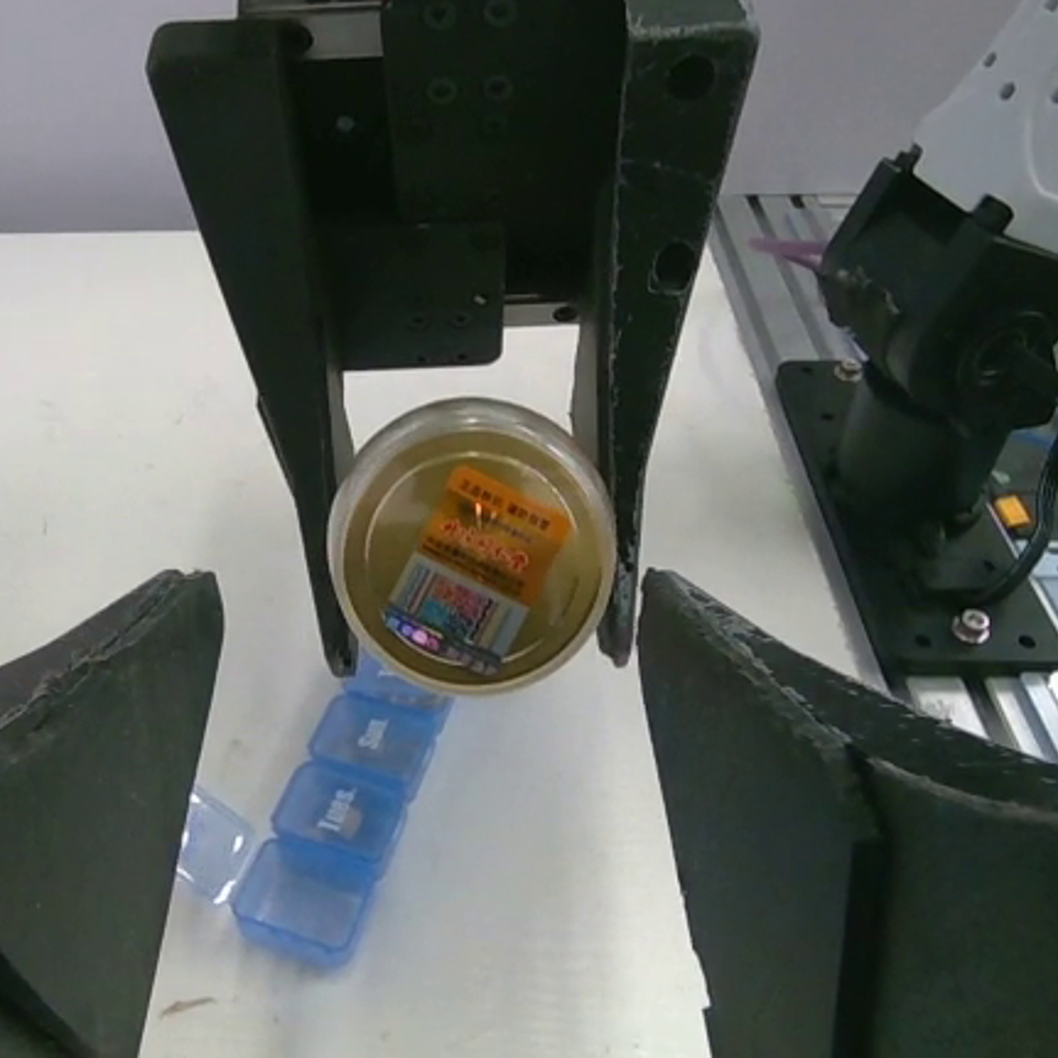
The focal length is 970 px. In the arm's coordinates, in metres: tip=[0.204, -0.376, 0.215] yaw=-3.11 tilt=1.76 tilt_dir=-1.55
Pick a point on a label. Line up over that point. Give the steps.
Label: pixel (462, 597)
Going straight down, the gripper lands at: (423, 595)
Gap right in the image ≈ 0.006 m
Gap up in the image ≈ -0.009 m
Image right, in the arm's axes = (cos(yaw), sin(yaw)) = (cos(-3.11), sin(-3.11)) = (-1.000, -0.032)
Image up, in the arm's axes = (-sin(yaw), cos(yaw)) = (0.032, -1.000)
Move = gap right · image right + gap up · image up = 0.006 · (-1.000, -0.032) + (-0.009) · (0.032, -1.000) = (-0.006, 0.009) m
Goal = tip + move = (0.204, -0.376) + (-0.006, 0.009) = (0.198, -0.367) m
Length of the move = √((-0.006)² + 0.009²) = 0.011 m
Lined up before moving (within 0.02 m)? 0.011 < 0.02, so yes
